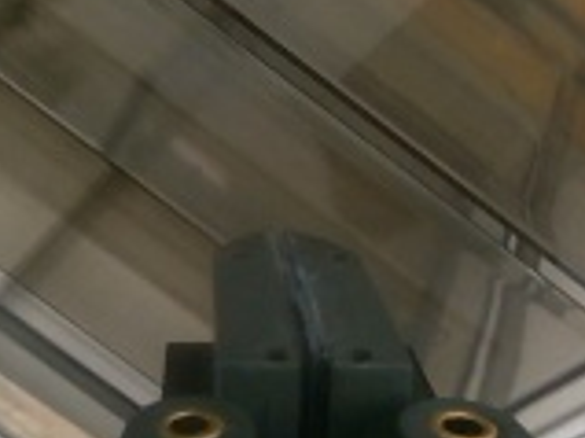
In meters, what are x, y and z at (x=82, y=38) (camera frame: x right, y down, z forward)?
(-0.029, -0.025, 0.110)

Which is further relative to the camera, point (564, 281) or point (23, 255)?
point (23, 255)

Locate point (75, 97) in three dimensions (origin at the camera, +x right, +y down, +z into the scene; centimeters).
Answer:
(-3.2, -1.8, 11.6)

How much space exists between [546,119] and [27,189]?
0.318ft

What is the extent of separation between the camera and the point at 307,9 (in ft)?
0.32

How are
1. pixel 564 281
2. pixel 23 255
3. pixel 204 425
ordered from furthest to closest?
1. pixel 23 255
2. pixel 564 281
3. pixel 204 425

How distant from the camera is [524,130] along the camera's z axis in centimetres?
9.9

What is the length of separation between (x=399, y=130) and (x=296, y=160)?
0.01 metres

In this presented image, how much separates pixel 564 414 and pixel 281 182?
55 millimetres

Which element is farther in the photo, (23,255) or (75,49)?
(23,255)

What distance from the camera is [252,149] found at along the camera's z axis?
106mm

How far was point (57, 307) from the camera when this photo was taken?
0.14 m

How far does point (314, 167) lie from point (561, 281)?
0.120 ft

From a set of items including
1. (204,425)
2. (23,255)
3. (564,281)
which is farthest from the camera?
(23,255)

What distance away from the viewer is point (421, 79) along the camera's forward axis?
0.10 m

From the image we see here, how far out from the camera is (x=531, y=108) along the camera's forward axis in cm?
9.7

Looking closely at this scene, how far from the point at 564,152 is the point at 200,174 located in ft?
0.16

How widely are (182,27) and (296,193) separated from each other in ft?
0.09

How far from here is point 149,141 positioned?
0.12m

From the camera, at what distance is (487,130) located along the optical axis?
3.95 inches

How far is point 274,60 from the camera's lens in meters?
0.10

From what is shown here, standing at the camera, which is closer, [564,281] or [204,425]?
[204,425]

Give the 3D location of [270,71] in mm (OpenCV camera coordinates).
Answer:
(-3, -19, 105)
